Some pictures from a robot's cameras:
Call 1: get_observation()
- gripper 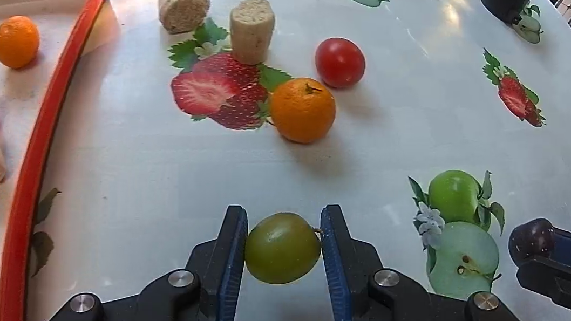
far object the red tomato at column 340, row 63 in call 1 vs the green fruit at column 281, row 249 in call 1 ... The red tomato
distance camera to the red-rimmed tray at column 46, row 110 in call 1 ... 14 centimetres
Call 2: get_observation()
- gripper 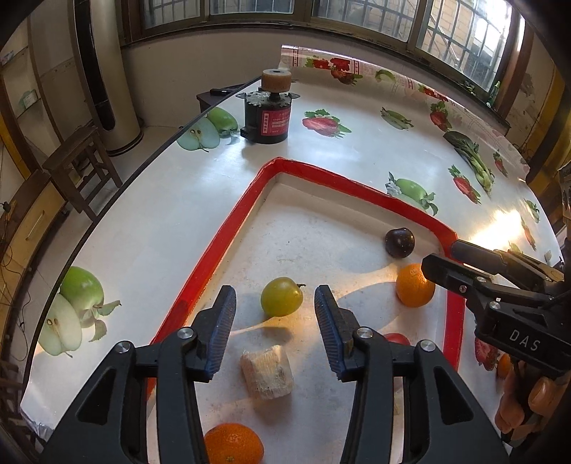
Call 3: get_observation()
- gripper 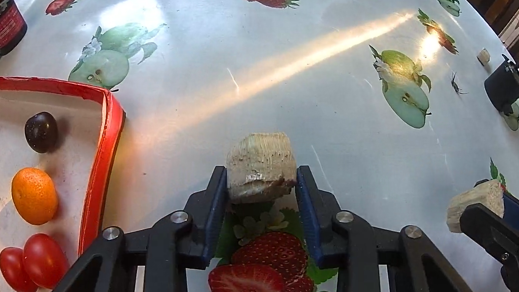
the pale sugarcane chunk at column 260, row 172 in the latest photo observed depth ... 10 centimetres
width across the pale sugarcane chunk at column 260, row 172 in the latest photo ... 3 centimetres
